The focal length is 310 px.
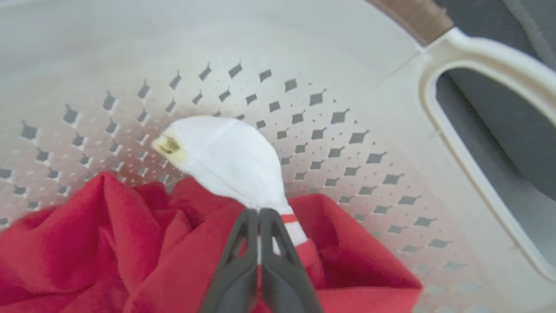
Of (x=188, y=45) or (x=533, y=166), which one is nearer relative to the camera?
(x=188, y=45)

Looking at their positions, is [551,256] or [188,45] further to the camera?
[551,256]

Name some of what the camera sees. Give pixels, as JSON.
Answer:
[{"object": "red clothing", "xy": [51, 284]}, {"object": "basket", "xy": [51, 50]}]

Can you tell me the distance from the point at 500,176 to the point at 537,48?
16.0cm

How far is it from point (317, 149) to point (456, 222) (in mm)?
68

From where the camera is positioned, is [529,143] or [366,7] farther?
[529,143]

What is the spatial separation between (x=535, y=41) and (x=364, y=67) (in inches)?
8.82

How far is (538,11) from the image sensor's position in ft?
0.782

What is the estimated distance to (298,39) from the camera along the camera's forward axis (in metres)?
0.113

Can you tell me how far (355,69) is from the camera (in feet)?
0.391

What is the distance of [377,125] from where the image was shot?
130 millimetres

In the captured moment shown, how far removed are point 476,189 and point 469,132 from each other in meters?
0.275

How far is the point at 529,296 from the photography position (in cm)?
12.0

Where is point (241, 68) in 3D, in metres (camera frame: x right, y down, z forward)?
(-0.014, -0.034, 0.121)

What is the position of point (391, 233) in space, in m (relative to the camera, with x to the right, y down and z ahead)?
(0.055, 0.038, 0.152)

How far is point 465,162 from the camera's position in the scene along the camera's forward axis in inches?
4.68

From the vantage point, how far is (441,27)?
0.102m

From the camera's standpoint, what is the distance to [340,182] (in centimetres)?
15.6
